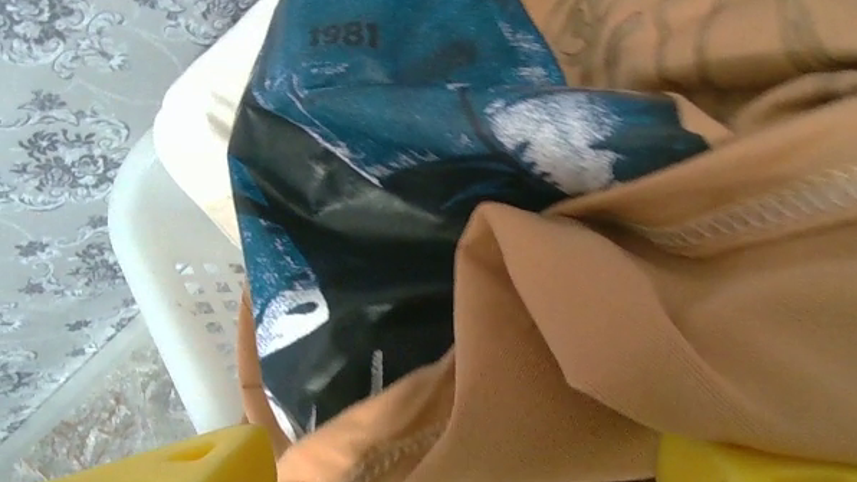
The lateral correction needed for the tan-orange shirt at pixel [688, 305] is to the right.
